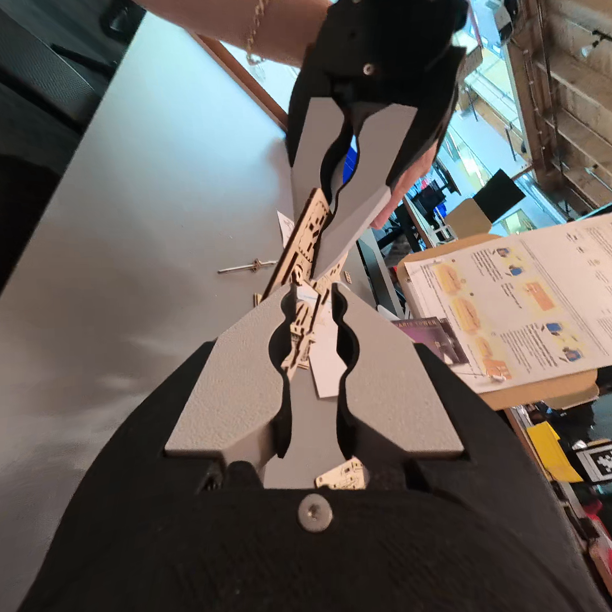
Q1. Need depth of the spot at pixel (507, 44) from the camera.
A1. Approximately 4.48 meters.

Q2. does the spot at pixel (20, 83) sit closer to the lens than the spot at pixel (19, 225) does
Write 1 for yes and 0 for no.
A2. 0

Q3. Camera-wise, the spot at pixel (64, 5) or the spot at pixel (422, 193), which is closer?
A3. It's the spot at pixel (64, 5).

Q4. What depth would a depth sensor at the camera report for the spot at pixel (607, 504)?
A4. It's about 1.84 meters away.

